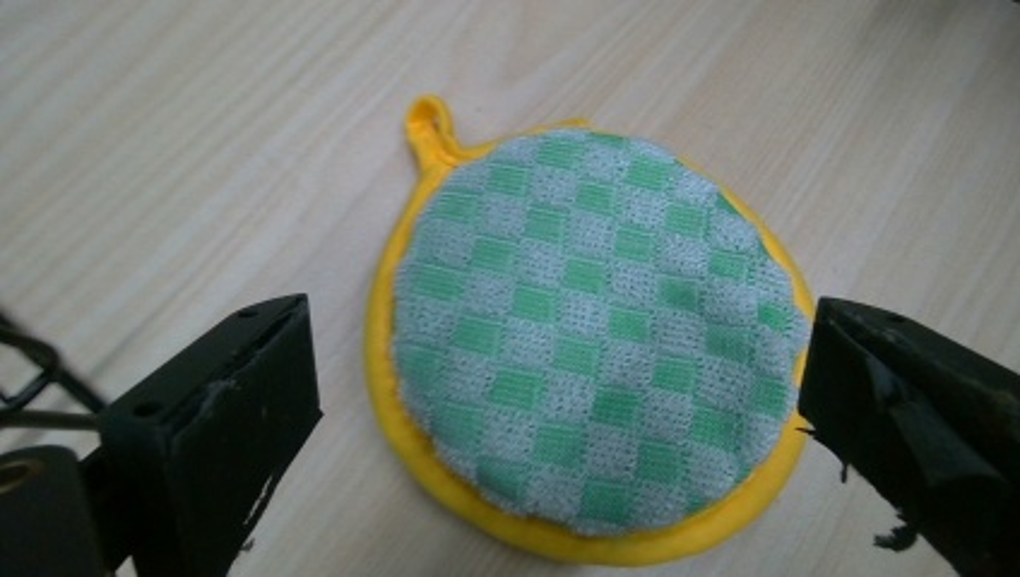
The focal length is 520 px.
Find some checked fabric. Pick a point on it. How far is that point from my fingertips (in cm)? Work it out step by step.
Where the fingertips would meet: at (554, 323), depth ≈ 11.4 cm
Checked fabric: at (600, 325), depth ≈ 13.1 cm
Forward = object depth − fingertip depth = 13.1 − 11.4 = 1.7 cm
Right of the fingertips ≈ 1.3 cm
Down from the fingertips ≈ 0.2 cm
Straight-line distance = √(forward² + right² + down²) = √(1.7² + 1.3² + 0.2²) = 2.1 cm
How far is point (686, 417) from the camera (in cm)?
12.5
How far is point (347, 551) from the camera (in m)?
0.138
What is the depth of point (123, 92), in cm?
17.4
